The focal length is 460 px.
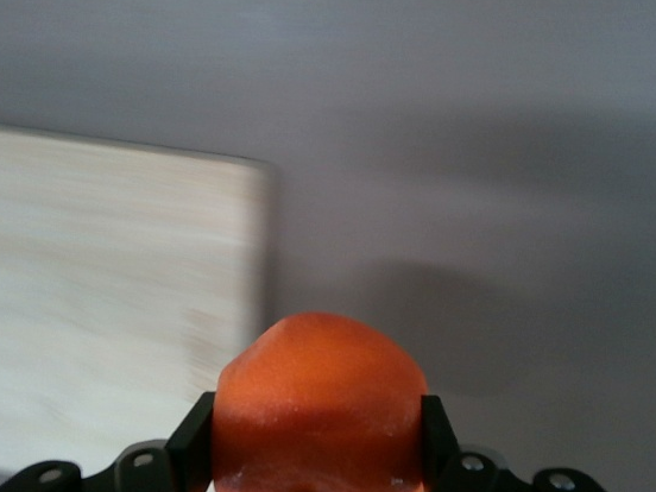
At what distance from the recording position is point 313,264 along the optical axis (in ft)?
0.831

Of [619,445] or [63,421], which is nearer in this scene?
[619,445]

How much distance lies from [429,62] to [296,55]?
62mm

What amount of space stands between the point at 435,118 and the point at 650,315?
0.511 ft

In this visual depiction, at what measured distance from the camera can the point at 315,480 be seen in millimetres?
123

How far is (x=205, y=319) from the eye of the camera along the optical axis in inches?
10.25

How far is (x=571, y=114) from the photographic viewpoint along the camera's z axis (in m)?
0.209

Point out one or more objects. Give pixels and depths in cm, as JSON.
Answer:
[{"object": "small round bright orange fruit", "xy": [319, 423], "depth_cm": 12.4}]

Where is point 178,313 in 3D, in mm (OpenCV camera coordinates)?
(-83, 38, 261)

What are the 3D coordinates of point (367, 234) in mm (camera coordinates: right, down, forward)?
(21, -6, 243)

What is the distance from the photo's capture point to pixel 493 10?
0.200 meters

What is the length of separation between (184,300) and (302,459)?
15.5 centimetres

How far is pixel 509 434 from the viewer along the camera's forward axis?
0.272 m

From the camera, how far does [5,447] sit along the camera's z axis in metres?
0.320

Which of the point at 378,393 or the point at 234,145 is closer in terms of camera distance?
the point at 378,393

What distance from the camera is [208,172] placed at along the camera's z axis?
230mm

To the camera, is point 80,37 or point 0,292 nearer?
point 80,37

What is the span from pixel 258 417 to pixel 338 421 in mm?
22
